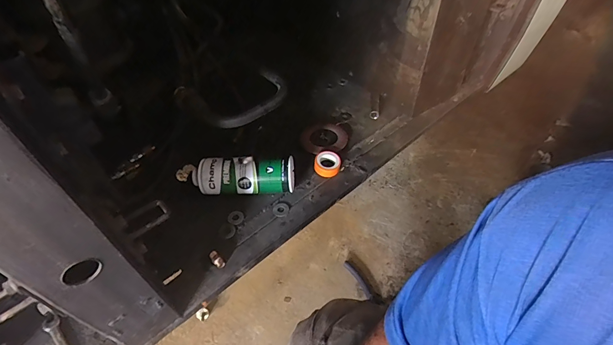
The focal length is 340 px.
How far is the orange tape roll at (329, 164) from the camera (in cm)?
64.0
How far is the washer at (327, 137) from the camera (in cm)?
69.3
